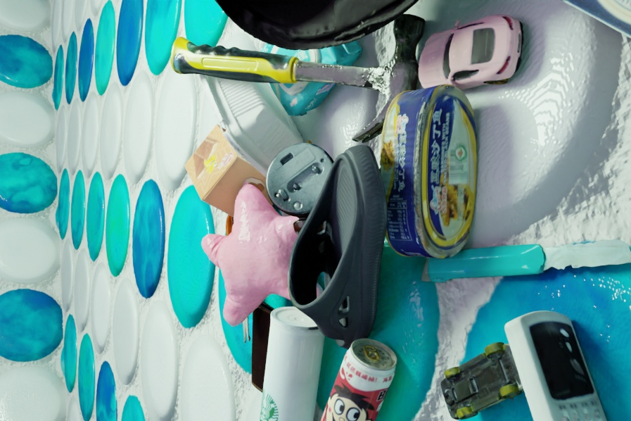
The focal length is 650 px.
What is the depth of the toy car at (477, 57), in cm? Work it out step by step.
Edges: (418, 61), (522, 45)
Real span across the line of sight ~ 9.0 cm
Span in pixels = sqrt((522 - 418)**2 + (61 - 45)**2) = 105 px
Depth = focal length * real span / span in pixels = 650 * 9.0 / 105 = 55.7 cm
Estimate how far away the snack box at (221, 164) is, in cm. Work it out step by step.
Edges: (208, 134), (265, 196)
Real span across the line of sight ~ 11.5 cm
Span in pixels = sqrt((265 - 208)**2 + (196 - 134)**2) = 84 px
Depth = focal length * real span / span in pixels = 650 * 11.5 / 84 = 89.0 cm
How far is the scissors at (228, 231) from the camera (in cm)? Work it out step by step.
Edges: (228, 215), (247, 341)
Real span across the line of sight ~ 18.6 cm
Span in pixels = sqrt((247 - 228)**2 + (341 - 215)**2) = 127 px
Depth = focal length * real span / span in pixels = 650 * 18.6 / 127 = 95.2 cm
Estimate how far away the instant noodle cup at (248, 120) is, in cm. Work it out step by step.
Edges: (203, 77), (267, 170)
Real span across the line of sight ~ 14.2 cm
Span in pixels = sqrt((267 - 203)**2 + (170 - 77)**2) = 113 px
Depth = focal length * real span / span in pixels = 650 * 14.2 / 113 = 81.7 cm
